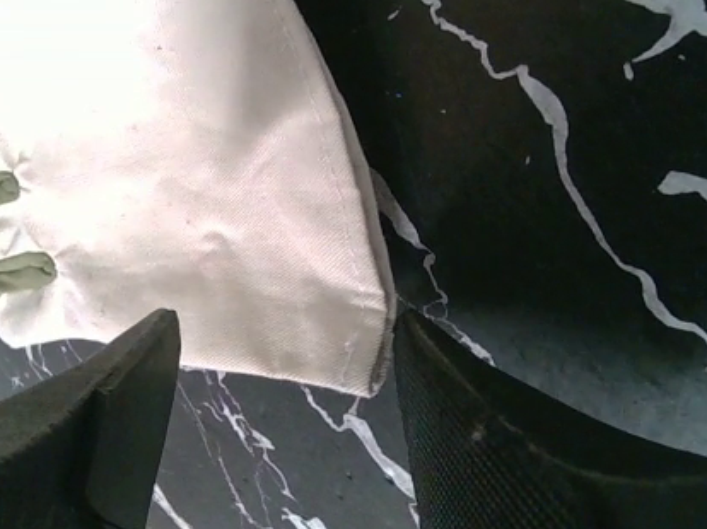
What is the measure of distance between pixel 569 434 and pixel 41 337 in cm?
24.1

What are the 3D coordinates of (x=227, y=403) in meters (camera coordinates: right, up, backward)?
(-0.042, -0.047, -0.225)

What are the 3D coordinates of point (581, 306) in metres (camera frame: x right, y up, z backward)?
(0.043, -0.008, -0.132)

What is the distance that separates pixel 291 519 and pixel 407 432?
0.107 m

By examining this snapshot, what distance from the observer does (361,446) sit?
19.0 centimetres

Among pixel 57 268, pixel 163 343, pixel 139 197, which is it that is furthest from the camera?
pixel 57 268

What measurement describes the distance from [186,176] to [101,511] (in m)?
0.099

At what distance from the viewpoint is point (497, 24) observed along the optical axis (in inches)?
4.72

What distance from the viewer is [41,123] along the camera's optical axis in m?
0.208

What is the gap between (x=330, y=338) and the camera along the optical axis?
157 millimetres

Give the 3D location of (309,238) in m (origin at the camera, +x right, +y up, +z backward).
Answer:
(-0.010, 0.006, -0.151)

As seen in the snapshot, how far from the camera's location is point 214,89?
0.148 meters

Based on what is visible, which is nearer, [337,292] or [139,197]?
[337,292]

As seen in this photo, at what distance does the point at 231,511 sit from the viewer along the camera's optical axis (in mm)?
252

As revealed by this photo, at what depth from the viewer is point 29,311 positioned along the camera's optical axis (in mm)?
269

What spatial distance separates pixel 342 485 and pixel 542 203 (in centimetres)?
11.3

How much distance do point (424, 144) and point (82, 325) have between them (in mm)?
160

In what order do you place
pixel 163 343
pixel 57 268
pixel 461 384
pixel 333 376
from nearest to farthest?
pixel 461 384
pixel 163 343
pixel 333 376
pixel 57 268

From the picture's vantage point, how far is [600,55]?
11.2cm

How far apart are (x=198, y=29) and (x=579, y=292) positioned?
0.096 meters

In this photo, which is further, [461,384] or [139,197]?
[139,197]

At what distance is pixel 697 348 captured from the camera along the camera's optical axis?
0.401 ft
